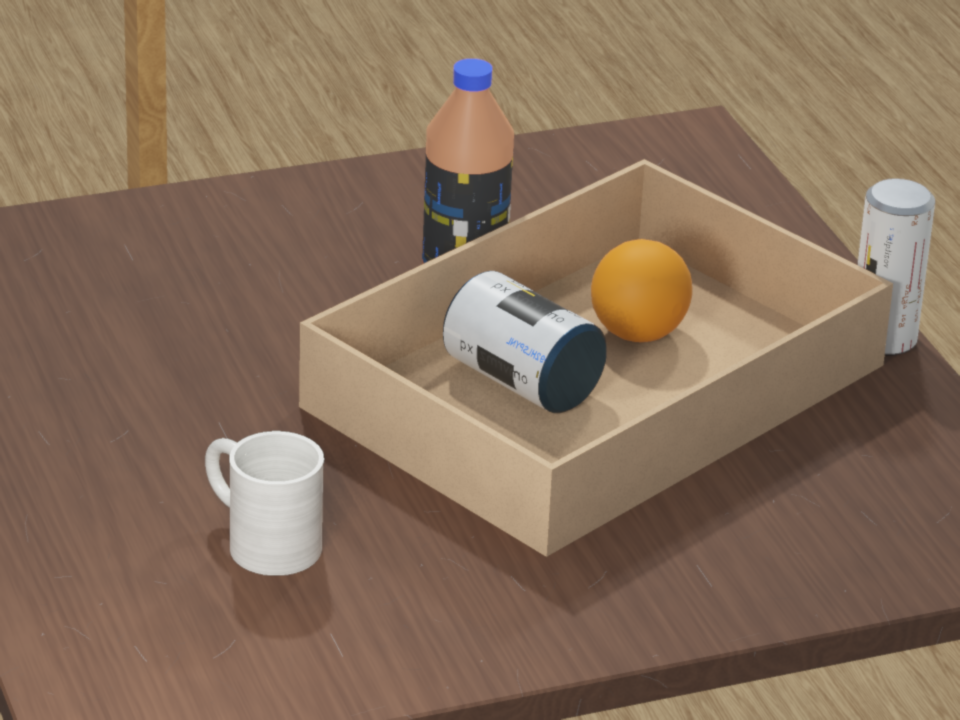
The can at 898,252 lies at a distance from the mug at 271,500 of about 0.56 meters.
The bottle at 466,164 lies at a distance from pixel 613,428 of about 0.25 meters.
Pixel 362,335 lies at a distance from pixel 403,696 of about 0.39 meters.
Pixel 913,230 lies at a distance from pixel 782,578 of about 0.34 meters.
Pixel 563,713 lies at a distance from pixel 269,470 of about 0.28 meters.
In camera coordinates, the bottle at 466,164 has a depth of 2.60 meters.
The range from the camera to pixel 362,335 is 2.53 meters.
